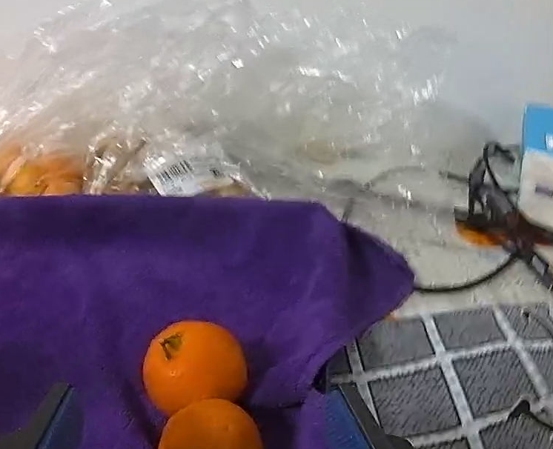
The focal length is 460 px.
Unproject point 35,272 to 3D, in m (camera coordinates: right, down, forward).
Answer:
(-0.149, 0.028, 0.256)

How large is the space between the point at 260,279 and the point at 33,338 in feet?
0.417

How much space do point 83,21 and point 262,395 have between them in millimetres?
328

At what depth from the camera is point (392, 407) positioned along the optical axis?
18.7 cm

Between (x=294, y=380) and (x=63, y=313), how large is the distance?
0.137m

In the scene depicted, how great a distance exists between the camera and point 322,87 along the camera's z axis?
327 millimetres

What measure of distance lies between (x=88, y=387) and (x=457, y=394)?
0.557ft

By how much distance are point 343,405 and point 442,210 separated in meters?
0.247

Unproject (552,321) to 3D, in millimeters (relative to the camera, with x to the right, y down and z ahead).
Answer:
(161, 49, 225)

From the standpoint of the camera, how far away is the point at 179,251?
0.864 feet

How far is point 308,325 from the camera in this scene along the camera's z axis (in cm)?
19.0

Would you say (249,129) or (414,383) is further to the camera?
(249,129)

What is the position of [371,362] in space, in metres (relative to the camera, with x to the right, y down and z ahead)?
(0.046, 0.064, 0.208)

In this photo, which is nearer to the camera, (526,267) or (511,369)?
(511,369)

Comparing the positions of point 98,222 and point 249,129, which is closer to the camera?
point 98,222

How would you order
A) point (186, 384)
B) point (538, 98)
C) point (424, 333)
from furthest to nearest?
point (538, 98) → point (424, 333) → point (186, 384)

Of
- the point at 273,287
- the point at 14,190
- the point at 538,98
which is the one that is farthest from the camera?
the point at 538,98

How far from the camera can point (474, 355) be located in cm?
20.3

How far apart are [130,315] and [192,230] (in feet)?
0.209

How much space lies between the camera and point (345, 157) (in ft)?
1.112

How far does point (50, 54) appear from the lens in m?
0.326

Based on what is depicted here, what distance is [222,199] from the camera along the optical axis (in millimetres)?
264

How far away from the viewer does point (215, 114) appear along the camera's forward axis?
322mm
